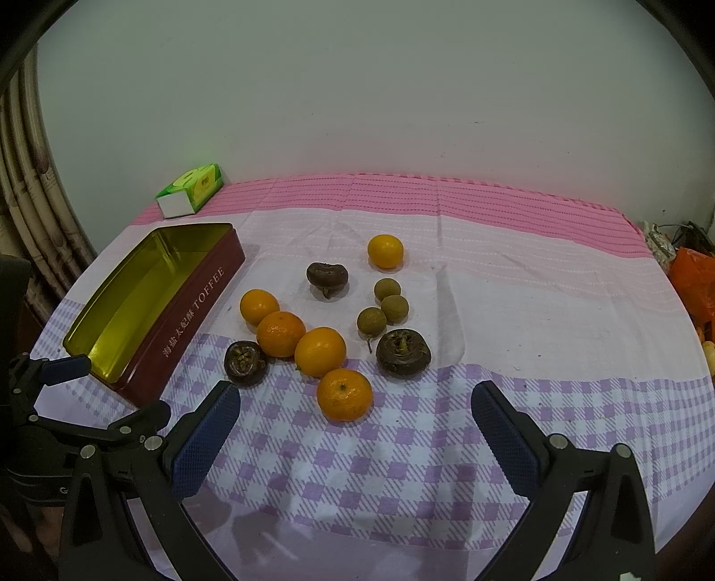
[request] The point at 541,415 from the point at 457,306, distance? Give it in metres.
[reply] about 0.127 metres
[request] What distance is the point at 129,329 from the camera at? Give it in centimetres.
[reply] about 26.0 centimetres
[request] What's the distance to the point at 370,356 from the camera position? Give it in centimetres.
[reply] about 22.6 centimetres
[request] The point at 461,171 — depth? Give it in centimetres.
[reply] about 44.6 centimetres
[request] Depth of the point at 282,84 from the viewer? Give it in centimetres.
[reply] about 37.1 centimetres
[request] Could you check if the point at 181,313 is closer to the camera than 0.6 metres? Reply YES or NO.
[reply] YES
